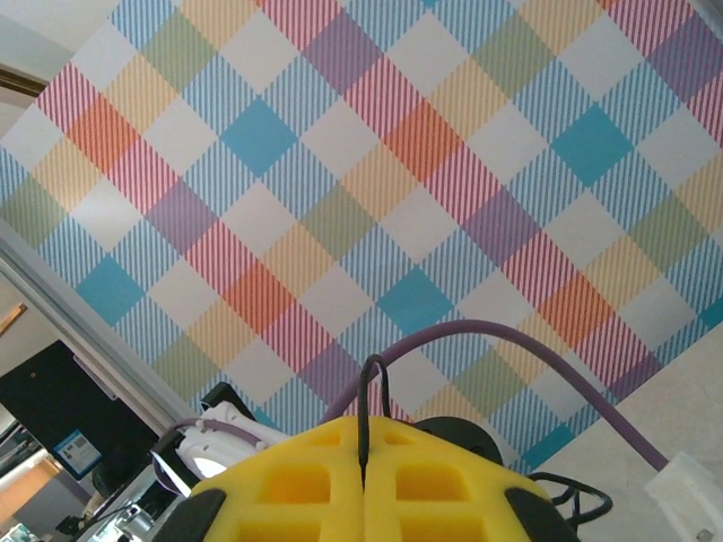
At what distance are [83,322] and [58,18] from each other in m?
0.560

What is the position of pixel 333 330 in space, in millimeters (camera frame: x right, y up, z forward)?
(-35, -92, 706)

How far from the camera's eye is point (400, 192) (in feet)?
2.194

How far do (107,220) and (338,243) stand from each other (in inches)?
14.64

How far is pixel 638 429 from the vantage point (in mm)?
567

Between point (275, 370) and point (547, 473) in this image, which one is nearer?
point (547, 473)

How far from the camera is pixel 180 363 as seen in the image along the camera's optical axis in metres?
0.731

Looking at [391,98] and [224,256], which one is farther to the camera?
[224,256]

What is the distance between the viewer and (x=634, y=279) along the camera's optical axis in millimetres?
665

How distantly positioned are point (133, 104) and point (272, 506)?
75.7cm

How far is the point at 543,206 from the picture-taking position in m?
0.657

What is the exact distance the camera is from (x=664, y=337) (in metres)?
0.675

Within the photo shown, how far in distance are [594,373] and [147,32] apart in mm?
860

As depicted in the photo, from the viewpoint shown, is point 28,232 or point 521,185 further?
point 28,232

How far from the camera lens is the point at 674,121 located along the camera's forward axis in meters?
0.631

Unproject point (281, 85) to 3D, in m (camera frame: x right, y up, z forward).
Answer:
(-0.111, 0.279, 0.658)

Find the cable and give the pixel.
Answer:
[363, 403]

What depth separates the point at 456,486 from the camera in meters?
0.069
